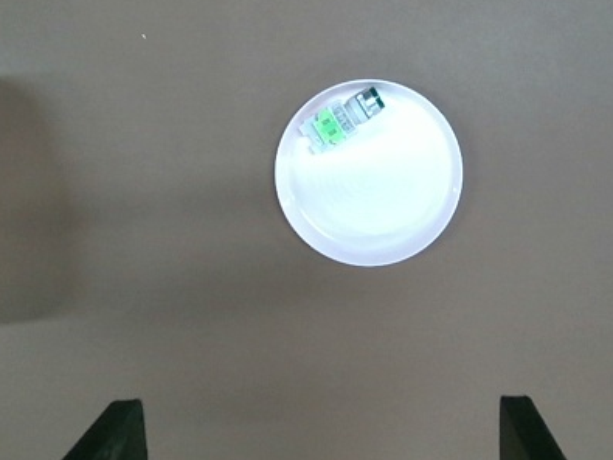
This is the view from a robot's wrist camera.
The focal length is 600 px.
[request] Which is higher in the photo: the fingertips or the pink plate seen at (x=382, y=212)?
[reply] The pink plate seen at (x=382, y=212)
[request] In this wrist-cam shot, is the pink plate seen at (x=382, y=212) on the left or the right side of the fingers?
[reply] Right
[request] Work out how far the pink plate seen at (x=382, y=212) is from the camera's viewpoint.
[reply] 24.0 inches
